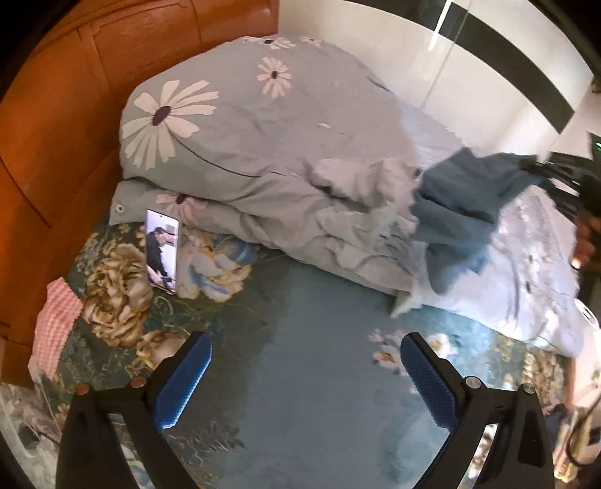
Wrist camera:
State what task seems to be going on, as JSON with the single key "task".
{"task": "tidying or sorting cloth items on a bed"}
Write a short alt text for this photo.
Grippers over a bed with rumpled bedding
Tell me how far into the scene the point @ column 361, row 181 sits, measured from the camera. Round it.
roughly 39 centimeters
How far back from the lens is the teal flowered bedspread @ column 301, row 376? Round it.
roughly 37 centimeters
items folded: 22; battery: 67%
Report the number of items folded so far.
22 items
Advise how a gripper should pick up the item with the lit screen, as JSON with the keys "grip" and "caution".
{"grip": "hold it gently by its side edges", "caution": "avoid pressing hard on the screen"}
So how far away from us is the grey daisy-print duvet @ column 244, row 151 in this picture? Round it.
roughly 37 centimeters
Is point column 302, row 322 more than 30 centimeters from where the picture was taken?
yes
